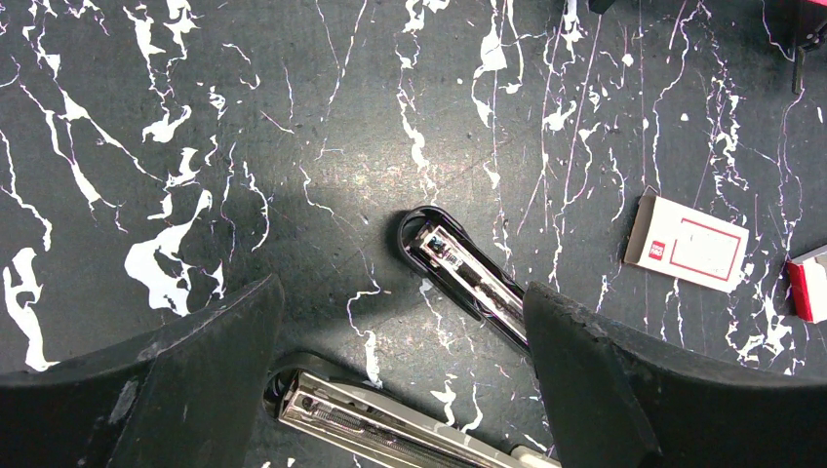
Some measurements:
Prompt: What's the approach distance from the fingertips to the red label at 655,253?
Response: 5.8 cm.

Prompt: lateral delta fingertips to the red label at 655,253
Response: 13.9 cm to the right.

